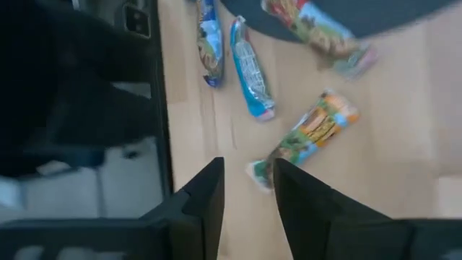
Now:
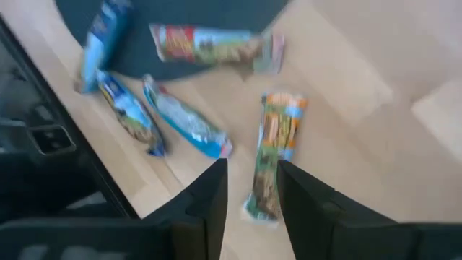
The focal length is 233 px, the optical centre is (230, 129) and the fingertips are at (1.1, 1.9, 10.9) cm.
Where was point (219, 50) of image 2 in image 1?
[315, 32]
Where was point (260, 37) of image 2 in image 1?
[359, 43]
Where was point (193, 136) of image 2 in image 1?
[248, 88]
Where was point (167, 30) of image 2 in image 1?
out of view
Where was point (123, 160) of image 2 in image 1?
[181, 71]
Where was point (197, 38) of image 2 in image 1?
[304, 10]
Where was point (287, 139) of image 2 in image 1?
[320, 138]
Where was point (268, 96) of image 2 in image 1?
[329, 95]
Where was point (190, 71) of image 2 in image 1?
[280, 35]
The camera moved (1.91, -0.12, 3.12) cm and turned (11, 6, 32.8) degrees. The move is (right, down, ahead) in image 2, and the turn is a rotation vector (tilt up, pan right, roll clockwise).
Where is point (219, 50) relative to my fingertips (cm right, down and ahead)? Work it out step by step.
In image 1: (315, 32)
Lens distortion: small
With the camera's turn undone = (315, 32) rotated by (-11, -6, -32.8) degrees = (237, 60)
Disparity in x = 237 - 219 = 18 px
Pixels from centre = 237 - 230 = 7 px
Depth = (focal length · move right - pixels from centre · move ahead) / disparity = (233 · 1.91 - 7 · 3.12) / 18 = (445.03 - 21.84) / 18 = 423.19 / 18 = 23.5 cm
Right of the camera = (x - centre x) · depth / focal length = (219 - 230) · 23.5 / 233 = -1.1 cm
Down from the camera = (y - centre y) · depth / focal length = (50 - 129) · 23.5 / 233 = -8.0 cm
Offset = (right, down, depth) - fingertips = (-1.1, -8.0, 23.5) - (1.1, 1.9, 10.9) = (-2.2, -9.9, 12.6) cm
Between the fingers? no
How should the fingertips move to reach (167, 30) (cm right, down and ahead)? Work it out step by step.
In image 1: out of view, so can't triangulate
Depth by eye ≈ 23.5 cm
Right of the camera = (x - centre x) · depth / focal length = (167 - 230) · 23.5 / 233 = -6.4 cm
Down from the camera = (y - centre y) · depth / focal length = (30 - 129) · 23.5 / 233 = -10.0 cm
Offset = (right, down, depth) - fingertips = (-6.4, -10.0, 23.5) - (1.1, 1.9, 10.9) = (-7.5, -11.9, 12.6) cm
Between the fingers? no
